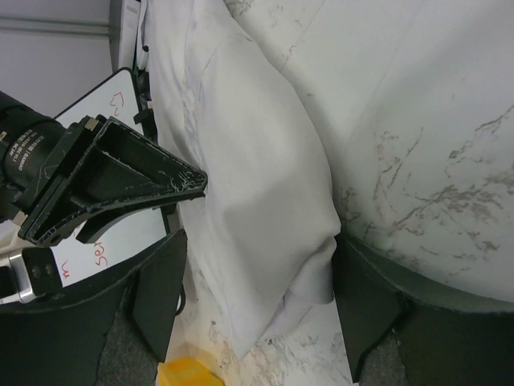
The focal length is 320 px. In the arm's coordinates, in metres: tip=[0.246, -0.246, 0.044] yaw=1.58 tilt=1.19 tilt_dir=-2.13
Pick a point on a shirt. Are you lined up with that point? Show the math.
Shirt: at (257, 186)
Spot straight below the gripper: (260, 233)
Gap right in the image ~ -0.005 m
Gap up in the image ~ 0.022 m
Image right, in the arm's axes = (cos(yaw), sin(yaw)) = (cos(1.58), sin(1.58)) = (-0.009, 1.000)
Image up, in the arm's axes = (-sin(yaw), cos(yaw)) = (-1.000, -0.009)
Move = gap right * image right + gap up * image up = -0.005 * (-0.009, 1.000) + 0.022 * (-1.000, -0.009) = (-0.022, -0.005) m
New position = tip + move = (0.246, -0.246) + (-0.022, -0.005) = (0.224, -0.251) m
Distance to move = sqrt((-0.022)**2 + (-0.005)**2) = 0.023 m
Lined up (within 0.02 m)? 0.023 >= 0.02, so no
